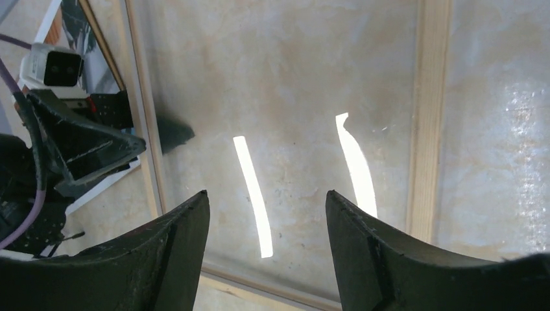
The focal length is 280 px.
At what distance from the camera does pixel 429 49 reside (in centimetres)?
20.6

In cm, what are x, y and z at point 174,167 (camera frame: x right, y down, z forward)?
(-14.4, 1.4, 39.8)

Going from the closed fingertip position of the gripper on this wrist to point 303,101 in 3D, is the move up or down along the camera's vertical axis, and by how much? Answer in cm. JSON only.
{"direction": "up", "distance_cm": 7.4}

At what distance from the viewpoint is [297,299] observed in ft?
1.11

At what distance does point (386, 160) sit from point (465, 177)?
0.195ft

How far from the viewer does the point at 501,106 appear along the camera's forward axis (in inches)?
7.57

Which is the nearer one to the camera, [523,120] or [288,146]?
[523,120]

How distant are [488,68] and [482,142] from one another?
0.171ft

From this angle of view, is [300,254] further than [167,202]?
No

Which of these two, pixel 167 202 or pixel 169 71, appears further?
pixel 167 202

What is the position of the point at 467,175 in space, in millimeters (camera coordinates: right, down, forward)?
(148, 14, 213)

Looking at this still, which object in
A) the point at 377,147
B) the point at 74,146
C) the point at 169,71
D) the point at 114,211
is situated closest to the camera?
the point at 377,147

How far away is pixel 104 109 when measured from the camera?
0.35 m

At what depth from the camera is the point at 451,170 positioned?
0.715ft

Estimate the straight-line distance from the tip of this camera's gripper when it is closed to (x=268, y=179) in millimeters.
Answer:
166

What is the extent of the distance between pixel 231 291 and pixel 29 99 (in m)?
0.33

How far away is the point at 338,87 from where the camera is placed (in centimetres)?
24.9

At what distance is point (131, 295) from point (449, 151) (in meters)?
0.23

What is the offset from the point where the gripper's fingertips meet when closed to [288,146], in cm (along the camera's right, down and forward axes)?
(1.8, -3.2, 14.2)

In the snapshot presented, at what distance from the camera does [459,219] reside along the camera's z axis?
0.22 m

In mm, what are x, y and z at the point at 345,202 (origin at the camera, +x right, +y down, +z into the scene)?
(31, 20, 122)

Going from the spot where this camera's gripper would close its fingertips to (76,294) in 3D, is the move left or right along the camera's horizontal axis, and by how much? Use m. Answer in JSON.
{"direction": "left", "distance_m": 0.032}

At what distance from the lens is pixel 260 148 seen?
310mm

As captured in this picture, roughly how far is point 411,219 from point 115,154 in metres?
0.29

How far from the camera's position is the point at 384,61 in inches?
8.82

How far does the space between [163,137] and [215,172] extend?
102mm

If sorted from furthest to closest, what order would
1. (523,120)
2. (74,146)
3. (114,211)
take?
(114,211) > (74,146) > (523,120)
